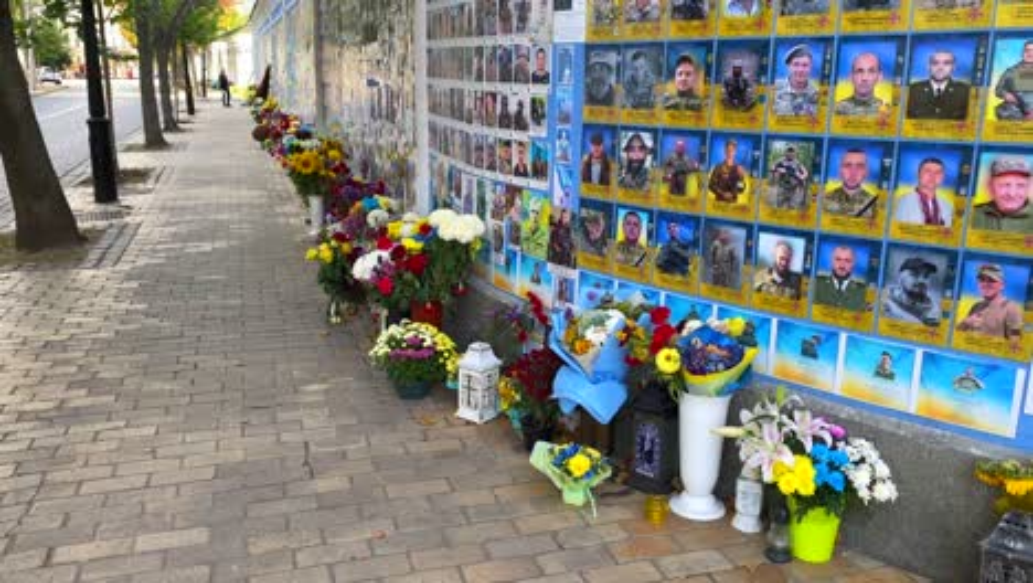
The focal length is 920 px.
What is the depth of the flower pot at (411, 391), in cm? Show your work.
Edges: (393, 386), (434, 386)
Actual size ~ 26.1 cm
Apparent size = 434 - 393 = 41 px
Distance from the camera = focal length * actual size / apparent size = 920 * 26.1 / 41 = 585.7 cm
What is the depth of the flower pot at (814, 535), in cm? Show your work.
Edges: (816, 506), (815, 563)
Actual size ~ 24.7 cm
Apparent size = sqrt((816 - 815)**2 + (563 - 506)**2) = 57 px
Distance from the camera = focal length * actual size / apparent size = 920 * 24.7 / 57 = 398.7 cm
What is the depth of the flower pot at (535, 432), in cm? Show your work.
Edges: (530, 414), (530, 451)
Actual size ~ 20.6 cm
Apparent size = 451 - 414 = 37 px
Distance from the camera = focal length * actual size / apparent size = 920 * 20.6 / 37 = 512.2 cm
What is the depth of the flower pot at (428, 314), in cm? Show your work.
Edges: (409, 312), (443, 312)
Actual size ~ 23.8 cm
Apparent size = 443 - 409 = 34 px
Distance from the camera = focal length * actual size / apparent size = 920 * 23.8 / 34 = 644.0 cm
